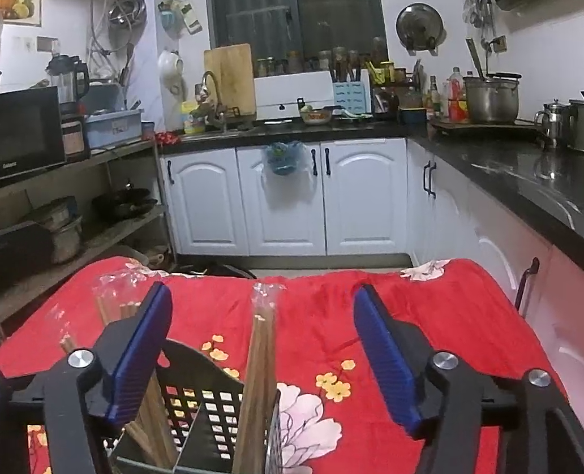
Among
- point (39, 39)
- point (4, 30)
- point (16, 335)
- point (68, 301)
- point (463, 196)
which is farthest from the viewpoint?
point (39, 39)

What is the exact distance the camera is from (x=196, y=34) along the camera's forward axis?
1.953 m

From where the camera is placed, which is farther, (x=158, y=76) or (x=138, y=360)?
(x=158, y=76)

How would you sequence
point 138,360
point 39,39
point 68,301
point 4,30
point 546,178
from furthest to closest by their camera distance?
point 39,39 > point 4,30 > point 68,301 > point 546,178 > point 138,360

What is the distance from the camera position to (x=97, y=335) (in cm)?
46.8

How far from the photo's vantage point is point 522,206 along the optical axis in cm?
45.4

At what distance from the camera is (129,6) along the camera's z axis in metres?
1.554

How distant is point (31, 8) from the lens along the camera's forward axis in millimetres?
1025

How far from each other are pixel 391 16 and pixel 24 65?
6.708ft

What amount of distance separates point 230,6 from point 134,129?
122.8 centimetres

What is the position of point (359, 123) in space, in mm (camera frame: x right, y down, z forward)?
(353, -578, 1708)

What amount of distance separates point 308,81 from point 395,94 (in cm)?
54.4

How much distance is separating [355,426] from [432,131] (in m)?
1.213

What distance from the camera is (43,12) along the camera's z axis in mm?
1106

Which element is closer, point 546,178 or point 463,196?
point 546,178

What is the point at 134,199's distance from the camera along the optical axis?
1.616 metres

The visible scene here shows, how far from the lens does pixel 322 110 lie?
188.4 cm

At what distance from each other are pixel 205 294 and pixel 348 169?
46.19 inches

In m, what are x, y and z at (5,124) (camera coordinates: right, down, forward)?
(-0.836, -0.311, 0.723)

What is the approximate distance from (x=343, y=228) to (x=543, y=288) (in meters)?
1.332

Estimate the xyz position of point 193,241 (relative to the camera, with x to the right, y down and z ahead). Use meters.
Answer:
(-0.543, 0.031, 1.881)

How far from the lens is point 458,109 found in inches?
59.63

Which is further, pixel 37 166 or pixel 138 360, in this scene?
pixel 37 166
